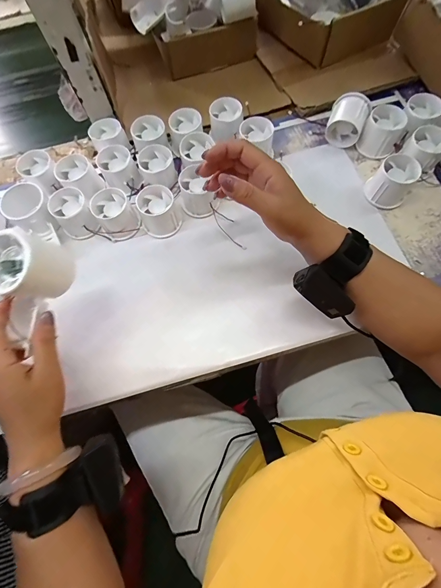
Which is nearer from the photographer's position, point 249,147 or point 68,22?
point 249,147

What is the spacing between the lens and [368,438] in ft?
0.814

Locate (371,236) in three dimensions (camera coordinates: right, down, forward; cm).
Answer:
(22.4, -8.5, 43.6)

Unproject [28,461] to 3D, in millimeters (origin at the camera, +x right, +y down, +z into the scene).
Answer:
(-172, 150, 263)

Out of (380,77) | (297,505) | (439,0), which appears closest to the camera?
(297,505)

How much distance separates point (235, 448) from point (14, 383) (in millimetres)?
339

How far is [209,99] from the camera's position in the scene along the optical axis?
54.2 centimetres

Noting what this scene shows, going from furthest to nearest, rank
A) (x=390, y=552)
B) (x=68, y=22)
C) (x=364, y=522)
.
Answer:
(x=68, y=22) → (x=364, y=522) → (x=390, y=552)

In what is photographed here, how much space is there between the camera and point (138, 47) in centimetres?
61.6

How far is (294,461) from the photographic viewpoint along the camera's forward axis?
0.258 metres

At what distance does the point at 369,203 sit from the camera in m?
0.430

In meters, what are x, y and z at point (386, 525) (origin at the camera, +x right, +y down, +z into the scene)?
(0.103, 0.144, 0.183)

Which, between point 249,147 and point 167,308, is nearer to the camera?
point 249,147

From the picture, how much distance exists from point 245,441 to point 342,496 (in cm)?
28.6

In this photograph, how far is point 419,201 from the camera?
1.405 feet

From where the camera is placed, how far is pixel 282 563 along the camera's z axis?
18.2 centimetres

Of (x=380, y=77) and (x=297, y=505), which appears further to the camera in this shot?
(x=380, y=77)

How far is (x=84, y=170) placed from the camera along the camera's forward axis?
431 mm

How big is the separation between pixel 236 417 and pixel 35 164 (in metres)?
0.526

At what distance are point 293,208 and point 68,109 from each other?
14.57 inches

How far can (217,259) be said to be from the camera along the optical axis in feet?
1.383

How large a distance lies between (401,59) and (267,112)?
0.862 ft

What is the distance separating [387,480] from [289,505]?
0.242 feet
